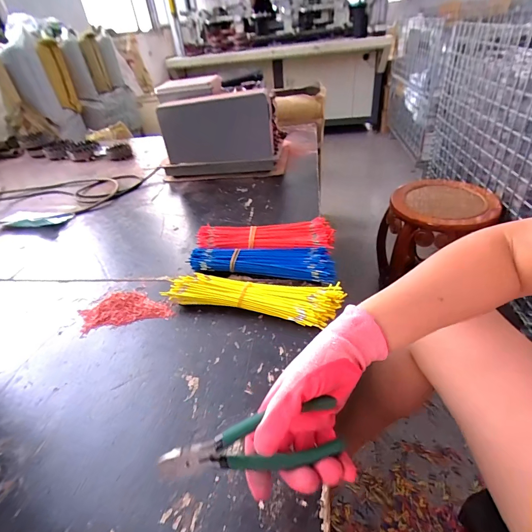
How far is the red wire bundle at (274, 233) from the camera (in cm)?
62.6
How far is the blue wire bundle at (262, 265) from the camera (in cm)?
57.8
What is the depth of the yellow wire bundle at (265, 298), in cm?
50.8
